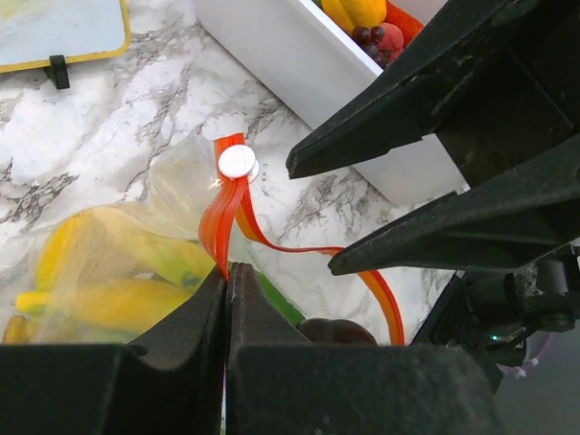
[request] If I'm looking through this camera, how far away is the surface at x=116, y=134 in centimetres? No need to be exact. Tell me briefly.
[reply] 41 centimetres.
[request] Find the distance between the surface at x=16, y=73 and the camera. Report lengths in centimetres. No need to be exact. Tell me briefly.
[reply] It's about 38 centimetres away.
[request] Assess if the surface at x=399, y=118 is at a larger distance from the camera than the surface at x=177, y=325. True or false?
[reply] True
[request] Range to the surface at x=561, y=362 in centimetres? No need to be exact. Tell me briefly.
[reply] Looks like 62 centimetres.
